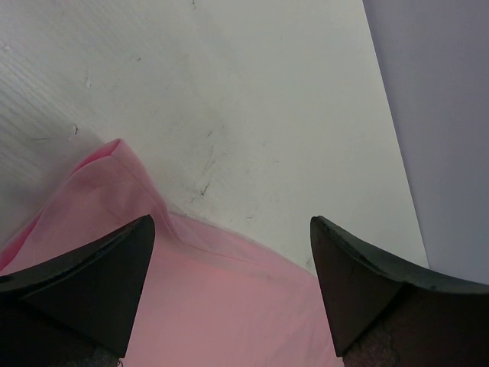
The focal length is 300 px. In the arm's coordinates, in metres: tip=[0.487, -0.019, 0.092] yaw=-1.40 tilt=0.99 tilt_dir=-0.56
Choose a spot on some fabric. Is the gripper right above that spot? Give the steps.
Fabric: pixel (225, 302)
Spot straight below the gripper: (159, 196)
Offset right in the picture ~ 0.061 m
Offset up in the picture ~ -0.108 m
Picture right, in the arm's axes = (cos(yaw), sin(yaw)) = (cos(-1.40), sin(-1.40)) = (0.170, -0.985)
Picture up, in the arm's axes = (-sin(yaw), cos(yaw)) = (0.985, 0.170)
Move = offset right * picture right + offset up * picture up = 0.061 * (0.170, -0.985) + (-0.108) * (0.985, 0.170) = (-0.096, -0.078) m
New position = tip + move = (0.487, -0.019) + (-0.096, -0.078) = (0.391, -0.097) m
Distance to move = sqrt((-0.096)**2 + (-0.078)**2) = 0.124 m
Lined up (within 0.02 m)? 0.124 >= 0.02, so no
